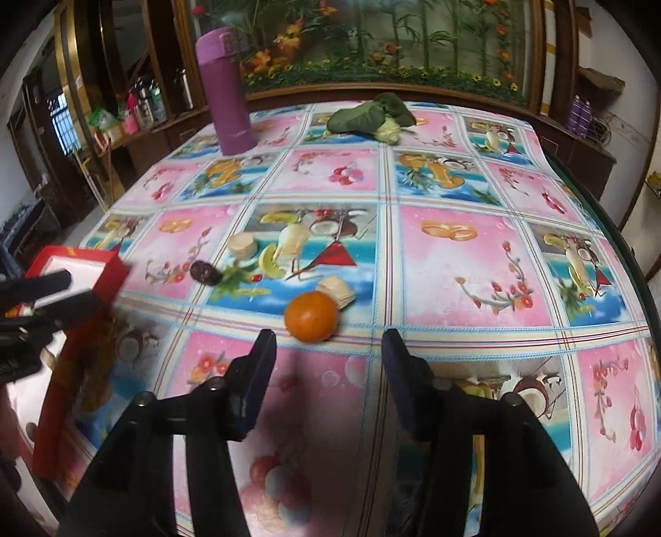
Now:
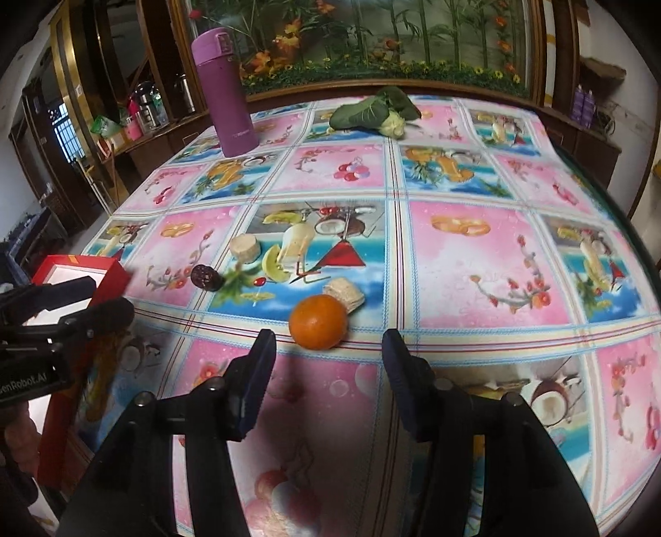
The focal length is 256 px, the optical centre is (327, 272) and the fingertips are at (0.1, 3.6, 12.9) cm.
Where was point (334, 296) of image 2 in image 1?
[326, 293]
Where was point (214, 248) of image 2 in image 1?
[212, 245]
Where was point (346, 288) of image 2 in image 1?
[338, 285]
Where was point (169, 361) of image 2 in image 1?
[167, 352]
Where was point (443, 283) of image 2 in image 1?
[430, 284]
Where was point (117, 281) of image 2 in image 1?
[115, 274]
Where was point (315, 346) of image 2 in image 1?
[308, 339]
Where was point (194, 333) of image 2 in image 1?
[193, 326]
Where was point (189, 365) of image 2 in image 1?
[187, 356]
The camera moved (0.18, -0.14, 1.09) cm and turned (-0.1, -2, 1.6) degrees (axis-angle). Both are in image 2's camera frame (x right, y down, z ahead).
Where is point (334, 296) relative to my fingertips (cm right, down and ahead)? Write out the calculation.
Match in image 1: (326, 293)
Lens distortion: small
Corrected for the turn = (326, 293) rotated by (0.1, 2, -1.6) degrees = (336, 292)
Parallax in y = 292 - 296 = -4 px, too small to triangulate
Depth by eye ≈ 14.3 cm
Right of the camera = (x - centre x) × depth / focal length = (334 - 327) × 14.3 / 256 = 0.4 cm
Down from the camera = (y - centre y) × depth / focal length = (296 - 272) × 14.3 / 256 = 1.3 cm
Offset = (right, down, depth) - fingertips = (0.4, 1.3, 14.3) - (0.1, 3.6, 12.9) = (0.3, -2.3, 1.4) cm
Between the fingers? no
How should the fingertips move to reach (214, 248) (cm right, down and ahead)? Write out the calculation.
Match in image 1: (212, 245)
Lens distortion: small
Corrected for the turn = (212, 245) rotated by (0.1, 2, -1.6) degrees = (222, 248)
Parallax in x = 222 - 214 = 8 px, too small to triangulate
Depth by eye ≈ 21.6 cm
Right of the camera ≈ -10.3 cm
Down from the camera ≈ -2.2 cm
Offset = (right, down, depth) - fingertips = (-10.3, -2.2, 21.6) - (0.1, 3.6, 12.9) = (-10.4, -5.8, 8.7) cm
Between the fingers? no
